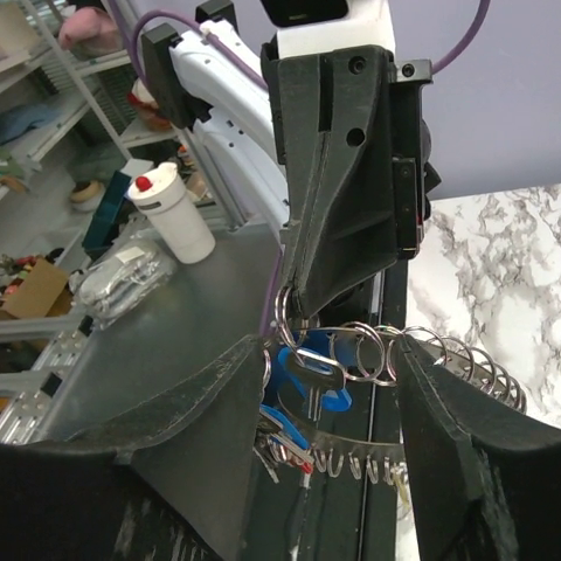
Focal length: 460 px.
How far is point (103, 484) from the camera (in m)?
0.052
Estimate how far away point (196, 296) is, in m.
0.780
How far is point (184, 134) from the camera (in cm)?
75.1
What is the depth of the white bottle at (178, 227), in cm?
78.0
